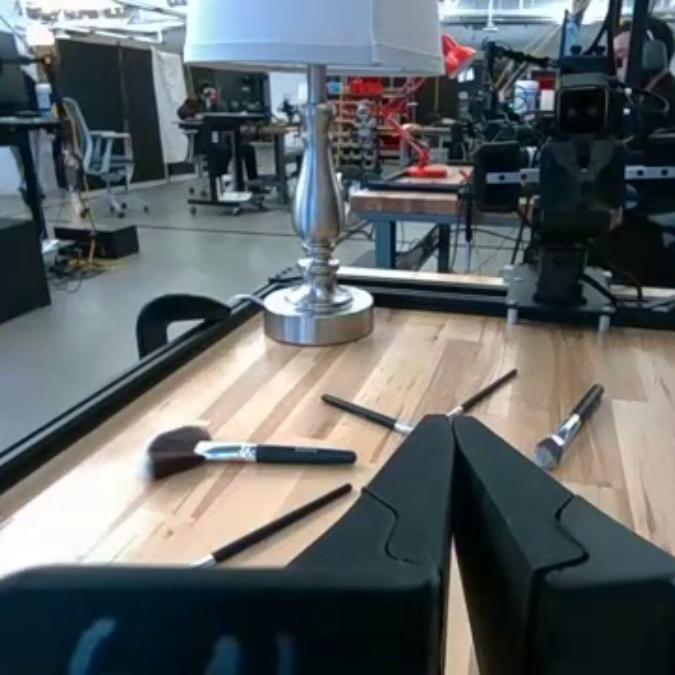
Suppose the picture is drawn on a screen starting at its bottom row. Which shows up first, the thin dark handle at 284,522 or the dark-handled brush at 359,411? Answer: the thin dark handle
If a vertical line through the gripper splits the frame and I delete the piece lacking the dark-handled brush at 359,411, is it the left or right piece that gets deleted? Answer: right
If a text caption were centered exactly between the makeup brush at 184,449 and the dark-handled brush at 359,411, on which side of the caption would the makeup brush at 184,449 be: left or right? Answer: left
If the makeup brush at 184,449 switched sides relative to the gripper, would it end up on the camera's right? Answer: yes
